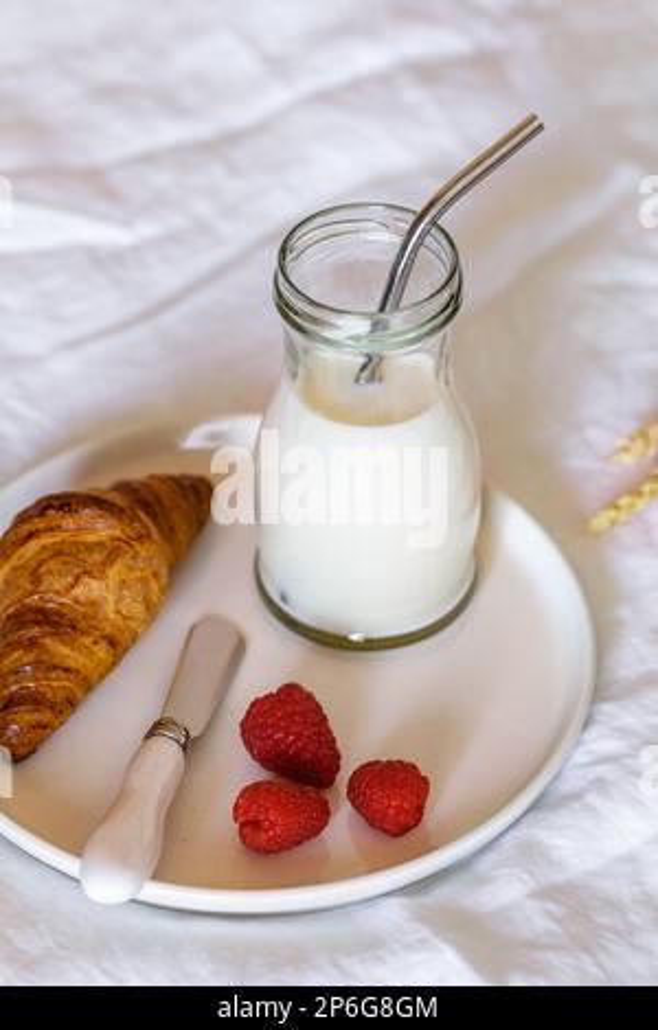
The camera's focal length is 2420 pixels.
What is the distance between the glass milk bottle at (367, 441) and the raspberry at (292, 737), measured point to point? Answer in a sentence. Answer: The Euclidean distance from the glass milk bottle at (367, 441) to the raspberry at (292, 737) measures 9.6 cm.
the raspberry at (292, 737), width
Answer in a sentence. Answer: The breadth of the raspberry at (292, 737) is about 2.5 cm.
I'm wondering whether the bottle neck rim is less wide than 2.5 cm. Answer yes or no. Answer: no
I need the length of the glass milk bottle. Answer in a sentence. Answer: The longest visible dimension of the glass milk bottle is 14.3 cm.
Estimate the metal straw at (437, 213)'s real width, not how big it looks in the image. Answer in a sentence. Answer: For the metal straw at (437, 213), the width is 0.6 cm.
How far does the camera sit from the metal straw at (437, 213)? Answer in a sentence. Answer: The picture puts the metal straw at (437, 213) at a depth of 75.7 cm.
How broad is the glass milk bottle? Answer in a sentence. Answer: The estimated width of the glass milk bottle is 6.8 cm.
